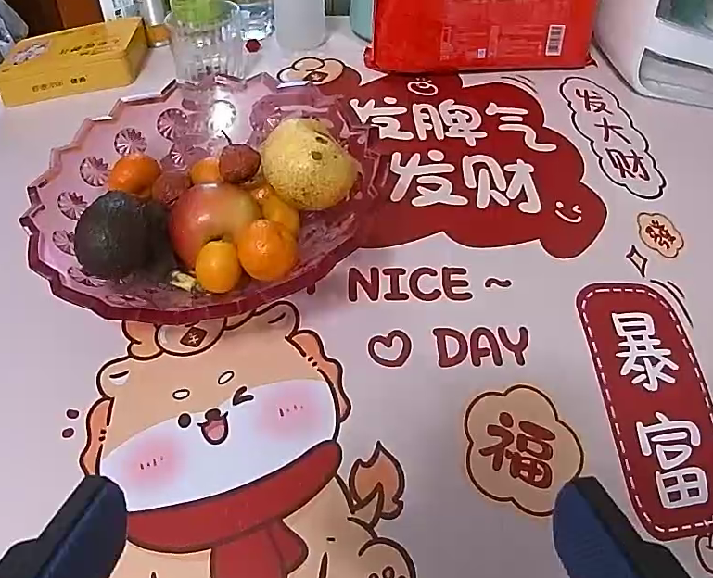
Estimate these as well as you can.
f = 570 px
Q1. Compute the norm of the vector from the yellow pear at [309, 164] to the dark avocado at [117, 235]. Give it in millimeters.
A1. approximately 137 millimeters

Q2. Need to know if the cartoon dog at [242, 486] is further from the camera than the white appliance at [699, 7]. Write 1 for yes and 0 for no.
A2. 0

Q3. What's the z-distance of the dark avocado at [117, 235] from the camera, in millimeters?
A3. approximately 356 millimeters

Q4. i need the depth for the yellow tin at [71, 61]
Give it in millimeters.
A4. approximately 573 millimeters

Q5. What's the depth to the spot at [70, 386], in millimeters?
A5. approximately 364 millimeters

Q6. Depth reading at the spot at [28, 321], in millimeters?
A6. approximately 397 millimeters

